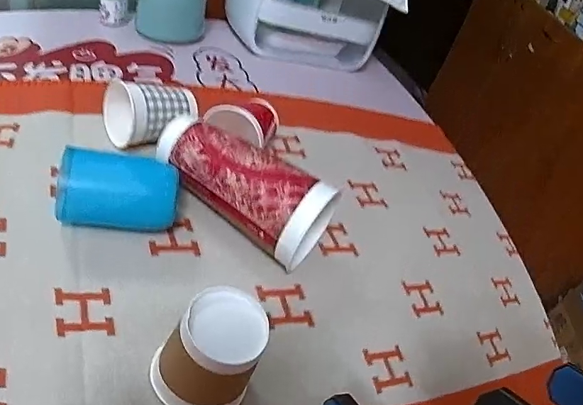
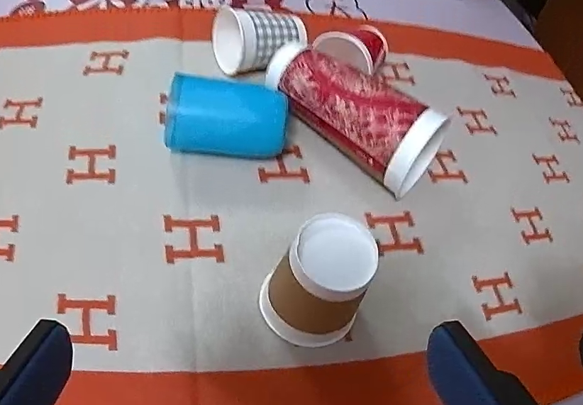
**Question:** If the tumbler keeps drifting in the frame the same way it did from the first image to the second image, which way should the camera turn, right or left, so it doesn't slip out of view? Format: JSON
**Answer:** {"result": "right"}

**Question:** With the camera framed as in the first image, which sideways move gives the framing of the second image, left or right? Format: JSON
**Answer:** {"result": "left"}

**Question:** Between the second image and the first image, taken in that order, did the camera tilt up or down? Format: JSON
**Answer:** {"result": "up"}

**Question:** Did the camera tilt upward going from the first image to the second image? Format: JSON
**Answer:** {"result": "no"}

